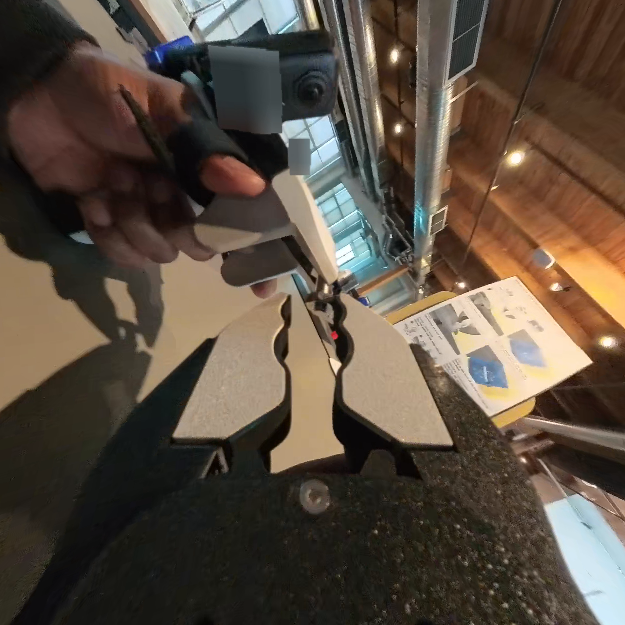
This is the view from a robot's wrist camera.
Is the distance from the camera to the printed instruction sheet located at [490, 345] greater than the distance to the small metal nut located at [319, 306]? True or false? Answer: True.
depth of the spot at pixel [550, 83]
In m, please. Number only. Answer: 2.32
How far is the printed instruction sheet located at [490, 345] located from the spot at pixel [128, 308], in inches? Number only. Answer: 29
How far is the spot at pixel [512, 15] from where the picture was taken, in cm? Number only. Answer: 241
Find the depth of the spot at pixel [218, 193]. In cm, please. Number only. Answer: 12
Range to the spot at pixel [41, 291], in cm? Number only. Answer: 13
